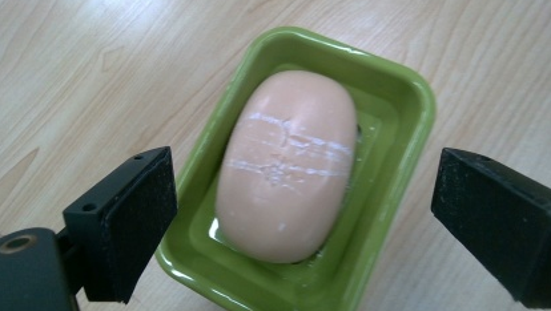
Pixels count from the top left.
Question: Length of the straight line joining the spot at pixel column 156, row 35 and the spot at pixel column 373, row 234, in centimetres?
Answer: Best guess: 18.0 centimetres.

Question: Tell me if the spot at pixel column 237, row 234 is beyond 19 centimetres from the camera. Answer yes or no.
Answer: no

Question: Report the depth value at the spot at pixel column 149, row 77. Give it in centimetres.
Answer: It's 18.5 centimetres away.

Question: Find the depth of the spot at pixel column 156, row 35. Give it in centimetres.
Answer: Estimated at 19.2 centimetres.

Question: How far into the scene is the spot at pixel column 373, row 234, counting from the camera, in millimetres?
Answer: It's about 118 millimetres away.

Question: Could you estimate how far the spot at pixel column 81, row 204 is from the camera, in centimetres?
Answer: Somewhere near 6.3 centimetres.

